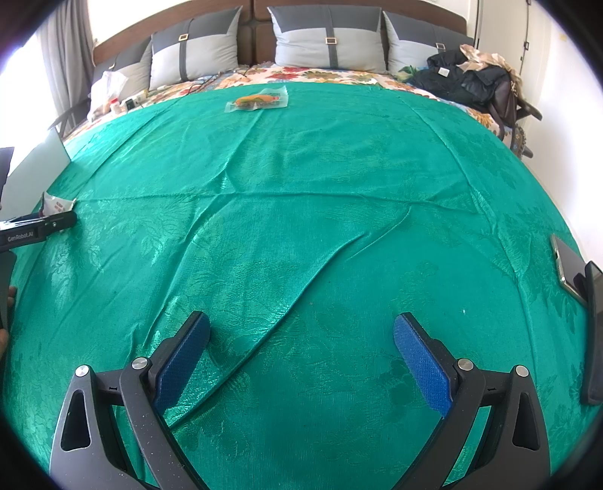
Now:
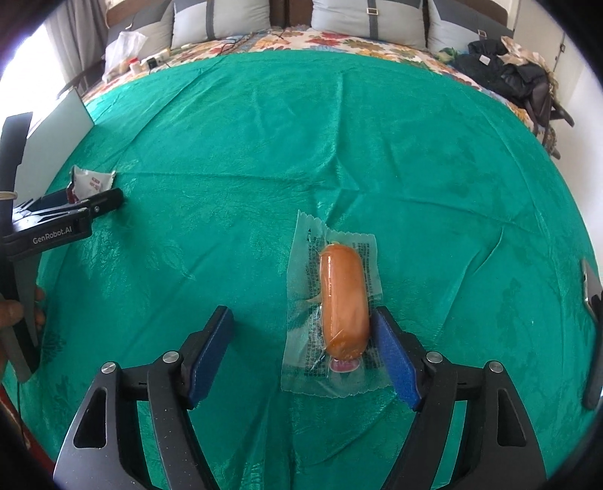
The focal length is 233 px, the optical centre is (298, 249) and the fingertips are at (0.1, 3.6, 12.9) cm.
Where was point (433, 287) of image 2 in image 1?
[288, 270]
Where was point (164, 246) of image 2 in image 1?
[92, 250]
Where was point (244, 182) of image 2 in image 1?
[151, 201]
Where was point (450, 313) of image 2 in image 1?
[303, 297]
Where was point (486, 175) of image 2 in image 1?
[399, 163]
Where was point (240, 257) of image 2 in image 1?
[132, 255]
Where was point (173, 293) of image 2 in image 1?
[90, 284]
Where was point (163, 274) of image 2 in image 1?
[87, 270]
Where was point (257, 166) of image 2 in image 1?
[163, 187]
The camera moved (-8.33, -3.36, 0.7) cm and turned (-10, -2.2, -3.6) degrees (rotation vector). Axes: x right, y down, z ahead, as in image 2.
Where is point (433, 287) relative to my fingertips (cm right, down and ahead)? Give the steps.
In image 1: (288, 270)
Lens distortion: too large to triangulate
Depth by eye ~ 12.5 cm
Right of the camera ~ 8.4 cm
Down from the camera ~ 2.3 cm
Offset = (right, down, depth) - fingertips = (8.4, 2.3, 12.5) - (0.1, 3.6, 12.9) = (8.3, -1.3, -0.4) cm
Between the fingers? no
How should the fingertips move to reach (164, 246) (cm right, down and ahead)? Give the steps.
In image 1: (92, 250)
Lens distortion: too large to triangulate
Depth by eye ~ 14.3 cm
Right of the camera ~ -9.4 cm
Down from the camera ~ -0.2 cm
Offset = (right, down, depth) - fingertips = (-9.4, -0.2, 14.3) - (0.1, 3.6, 12.9) = (-9.5, -3.8, 1.4) cm
Between the fingers? no
